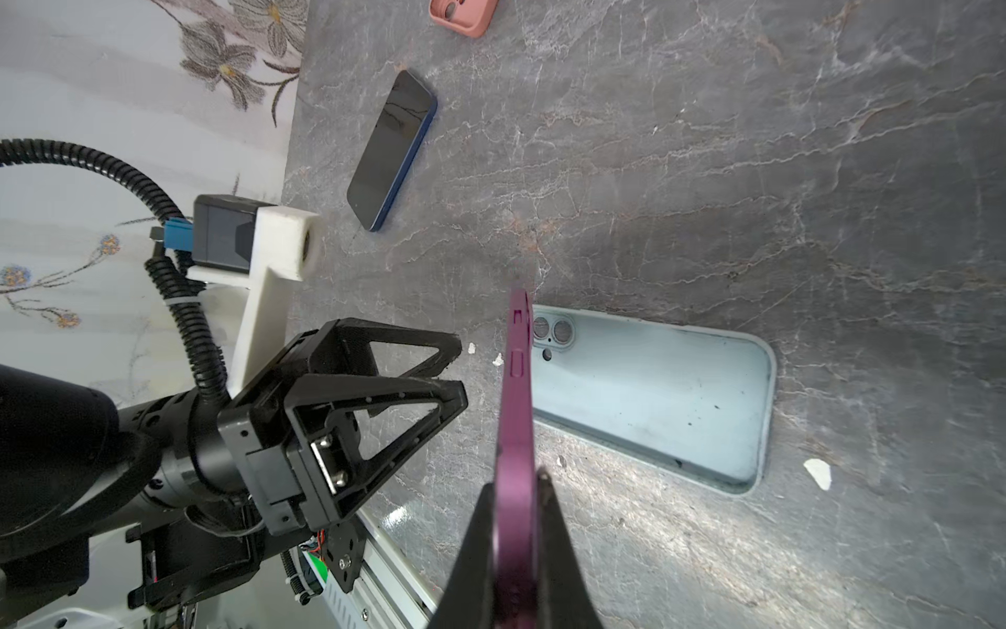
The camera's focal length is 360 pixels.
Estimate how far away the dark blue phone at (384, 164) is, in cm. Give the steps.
Physical span ~ 14.7 cm
Edges: (359, 221), (422, 82)
Apparent span = sqrt((422 - 359)**2 + (221 - 82)**2) = 153 px
Depth = focal length * physical span / apparent span = 360 * 14.7 / 153 = 34.6 cm
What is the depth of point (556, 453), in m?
0.239
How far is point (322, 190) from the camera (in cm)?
47.4
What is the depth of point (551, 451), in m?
0.241
